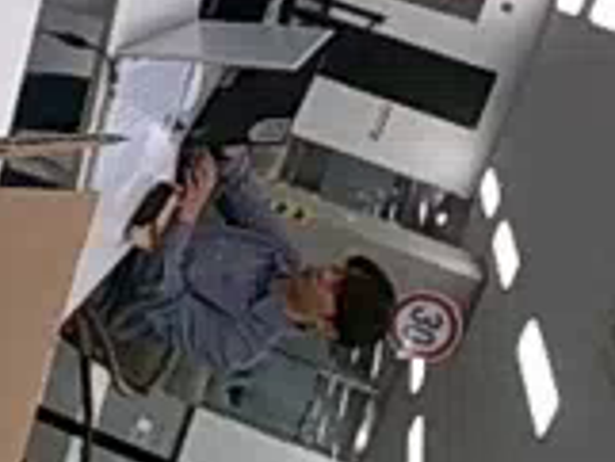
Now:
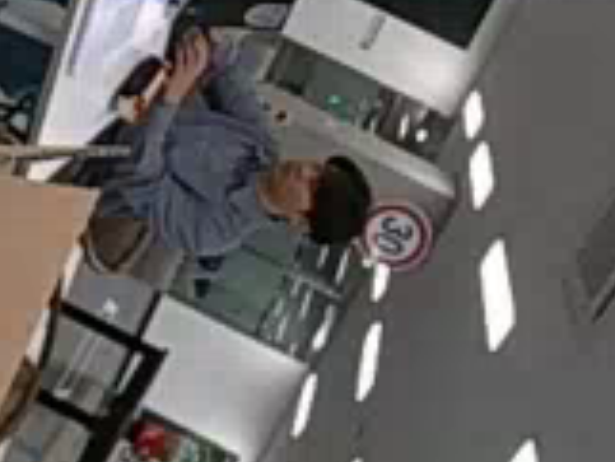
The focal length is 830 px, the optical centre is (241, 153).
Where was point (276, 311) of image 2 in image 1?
[314, 412]
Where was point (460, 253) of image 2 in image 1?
[494, 337]
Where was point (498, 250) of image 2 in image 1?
[532, 330]
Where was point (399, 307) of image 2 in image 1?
[438, 398]
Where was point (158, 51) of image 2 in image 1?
[168, 176]
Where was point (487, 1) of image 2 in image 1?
[489, 81]
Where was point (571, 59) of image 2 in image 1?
[579, 130]
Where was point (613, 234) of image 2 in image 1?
out of view
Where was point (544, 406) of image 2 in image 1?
out of view
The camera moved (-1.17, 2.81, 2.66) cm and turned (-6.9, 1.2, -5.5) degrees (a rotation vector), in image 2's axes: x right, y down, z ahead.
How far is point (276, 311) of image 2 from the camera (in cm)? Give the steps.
Same point in image 1: (314, 412)
Lens distortion: small
Without the rotation = (314, 412) rotated by (6.9, -1.2, 5.5) degrees = (275, 310)
Parallax in x = 275 - 276 = -1 px, too small to triangulate
Estimated depth ≈ 1260.7 cm
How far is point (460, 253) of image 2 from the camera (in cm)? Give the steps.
Same point in image 1: (494, 337)
Lens distortion: small
Without the rotation = (494, 337) rotated by (6.9, -1.2, 5.5) degrees = (457, 256)
Parallax in x = 457 - 460 = -3 px, too small to triangulate
Estimated depth ≈ 728.4 cm
